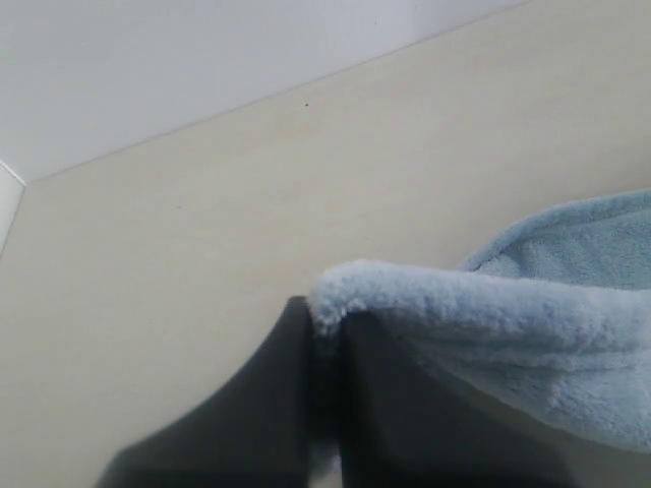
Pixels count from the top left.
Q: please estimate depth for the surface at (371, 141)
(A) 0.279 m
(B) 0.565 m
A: B
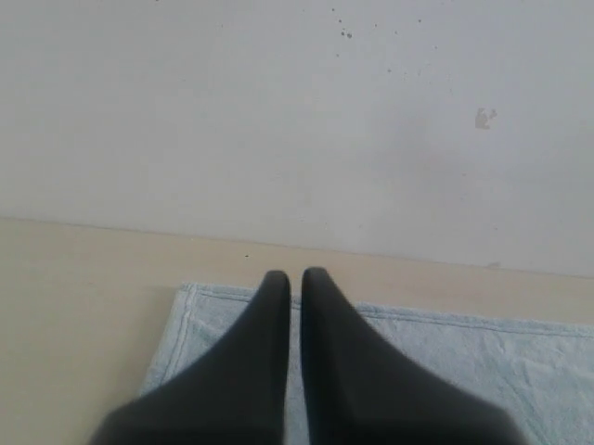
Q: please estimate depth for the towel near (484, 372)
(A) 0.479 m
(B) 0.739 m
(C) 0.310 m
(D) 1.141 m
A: A
